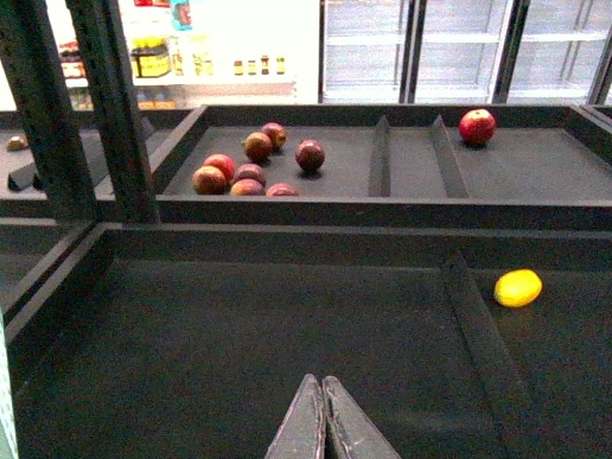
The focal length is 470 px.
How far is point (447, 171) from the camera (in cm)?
117.5
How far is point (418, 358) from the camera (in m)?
0.692
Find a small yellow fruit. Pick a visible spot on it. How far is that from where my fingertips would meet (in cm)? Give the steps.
Where the fingertips would meet: at (318, 392), depth ≈ 10.0 cm
Small yellow fruit: at (520, 286), depth ≈ 77.5 cm
Forward = object depth - fingertip depth = 77.5 - 10.0 = 67.5 cm
Right of the fingertips ≈ 38.5 cm
Down from the fingertips ≈ -2.3 cm
Distance = √(forward² + right² + down²) = √(67.5² + 38.5² + (-2.3)²) = 77.7 cm
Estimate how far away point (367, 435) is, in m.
0.079
